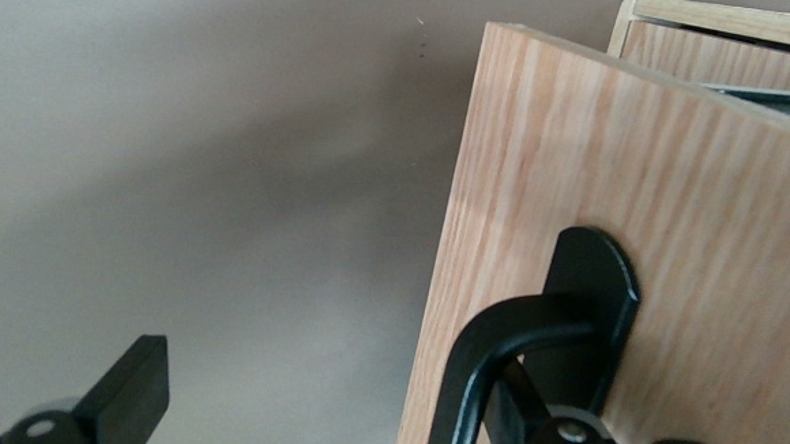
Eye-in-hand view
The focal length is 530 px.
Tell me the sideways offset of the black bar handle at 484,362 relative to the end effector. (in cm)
To line the gripper up with the black bar handle at 484,362, it needs to move 4.3 cm right.
